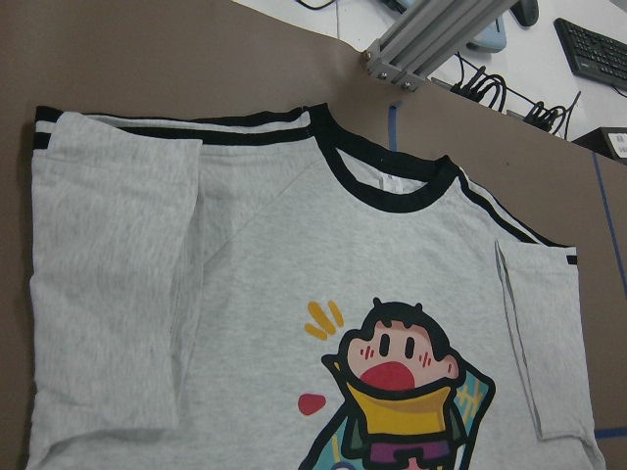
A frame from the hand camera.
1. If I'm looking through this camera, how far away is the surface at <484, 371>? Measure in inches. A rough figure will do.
17 inches.
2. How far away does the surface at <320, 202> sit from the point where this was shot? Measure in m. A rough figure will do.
0.41 metres.
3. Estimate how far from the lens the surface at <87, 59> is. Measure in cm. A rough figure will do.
34 centimetres.
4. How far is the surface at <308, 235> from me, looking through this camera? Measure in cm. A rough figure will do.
39 centimetres.
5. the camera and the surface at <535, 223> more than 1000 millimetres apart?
No.
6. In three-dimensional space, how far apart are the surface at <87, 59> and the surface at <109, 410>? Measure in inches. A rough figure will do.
10 inches.
